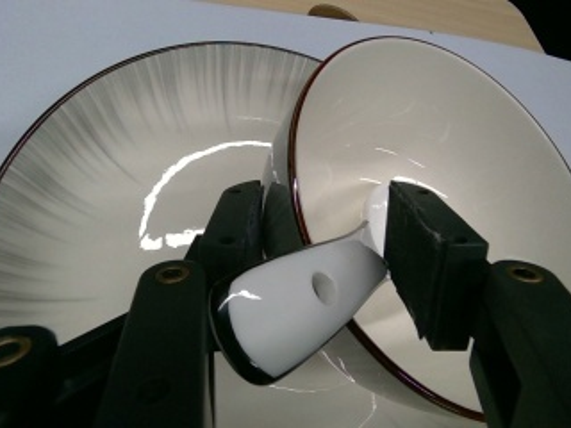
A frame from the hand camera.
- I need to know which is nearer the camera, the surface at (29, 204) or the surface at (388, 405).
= surface at (29, 204)
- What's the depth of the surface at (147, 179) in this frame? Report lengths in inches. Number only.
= 5.7
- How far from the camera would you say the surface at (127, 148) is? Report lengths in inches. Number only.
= 5.6
